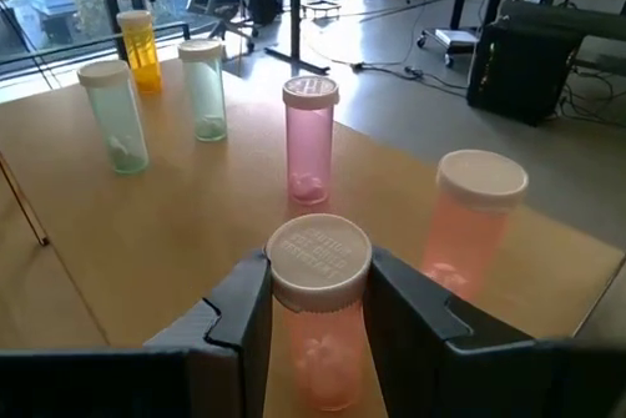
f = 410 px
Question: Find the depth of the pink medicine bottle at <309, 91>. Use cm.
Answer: 18 cm

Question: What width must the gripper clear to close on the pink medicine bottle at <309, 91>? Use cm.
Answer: 2 cm

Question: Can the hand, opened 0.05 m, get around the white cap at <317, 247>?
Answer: yes

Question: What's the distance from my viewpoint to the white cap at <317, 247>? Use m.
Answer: 0.10 m

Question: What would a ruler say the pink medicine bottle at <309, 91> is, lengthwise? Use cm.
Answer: 6 cm

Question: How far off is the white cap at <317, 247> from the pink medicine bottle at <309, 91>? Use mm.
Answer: 103 mm

